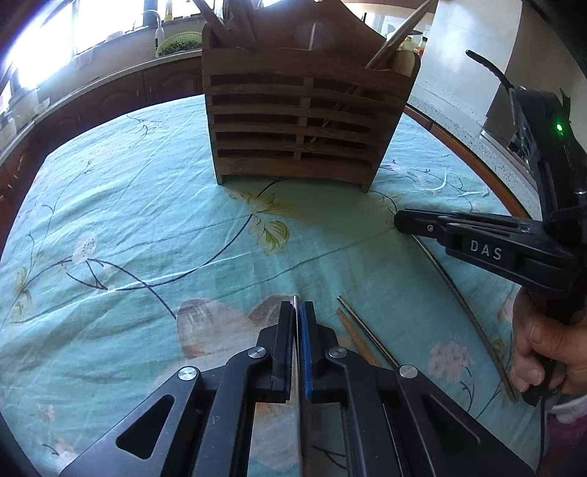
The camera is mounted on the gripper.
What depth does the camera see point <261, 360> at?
I'd say 3.0 in.
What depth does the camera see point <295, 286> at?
I'd say 6.1 in.
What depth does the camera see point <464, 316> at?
I'd say 6.2 in.
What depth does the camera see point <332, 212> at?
I'd say 7.9 in.
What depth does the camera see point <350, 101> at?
I'd say 5.8 in.
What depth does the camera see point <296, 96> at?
I'd say 5.7 in.
